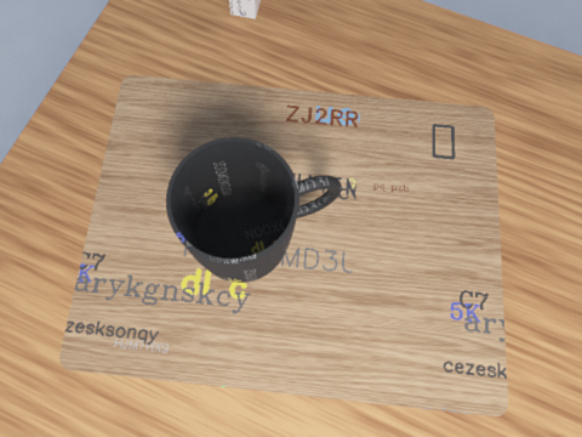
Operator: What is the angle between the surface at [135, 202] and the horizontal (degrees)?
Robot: 0 deg
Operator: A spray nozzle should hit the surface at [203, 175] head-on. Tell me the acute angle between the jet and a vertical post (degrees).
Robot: 89 deg
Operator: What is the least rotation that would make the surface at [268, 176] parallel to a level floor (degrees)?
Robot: 89 deg
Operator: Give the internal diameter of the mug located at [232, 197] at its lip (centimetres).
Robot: 8 centimetres
